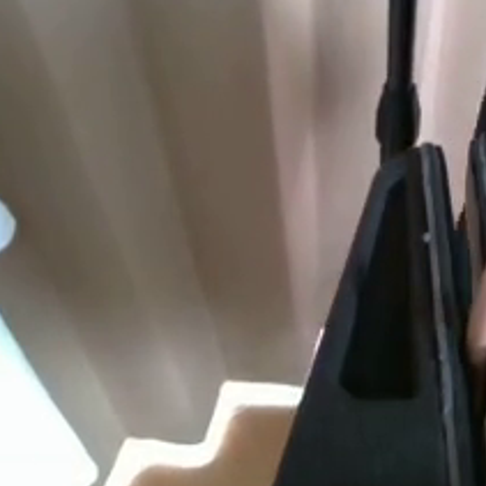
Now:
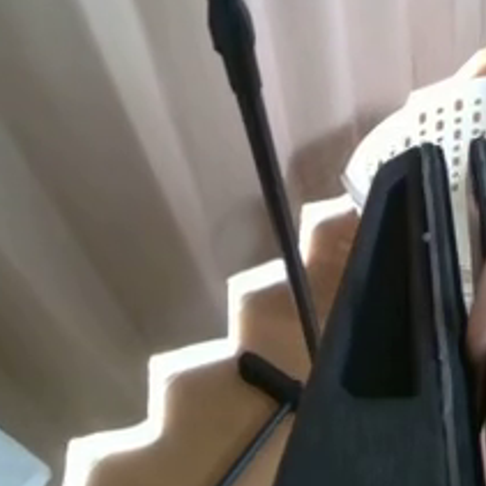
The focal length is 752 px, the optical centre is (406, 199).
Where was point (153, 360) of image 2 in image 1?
[226, 385]
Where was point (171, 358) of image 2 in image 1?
[244, 389]
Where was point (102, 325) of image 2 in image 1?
[191, 343]
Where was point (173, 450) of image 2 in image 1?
[219, 480]
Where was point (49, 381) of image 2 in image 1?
[127, 380]
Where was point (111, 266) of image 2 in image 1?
[217, 289]
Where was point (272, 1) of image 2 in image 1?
[445, 81]
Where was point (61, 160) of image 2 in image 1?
[202, 181]
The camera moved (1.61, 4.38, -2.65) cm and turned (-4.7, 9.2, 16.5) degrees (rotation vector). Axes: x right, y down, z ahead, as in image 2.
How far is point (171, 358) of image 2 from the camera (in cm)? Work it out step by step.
Same point in image 1: (244, 389)
Lens distortion: small
With the camera's turn undone = (244, 389) rotated by (4.7, -9.2, -16.5) degrees = (173, 388)
Parallax in y = 388 - 358 = 30 px
Pixels from centre = 388 - 199 = 189 px
Depth = (focal length × move down - pixels from centre × move ahead) / parallax = (752 × 4.38 - 189 × (-2.65)) / 30 = (3293.76 - (-500.85)) / 30 = 3794.61 / 30 = 126.5 cm
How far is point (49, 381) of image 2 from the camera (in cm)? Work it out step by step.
Same point in image 1: (127, 380)
Lens distortion: too large to triangulate
Estimated depth ≈ 99.9 cm
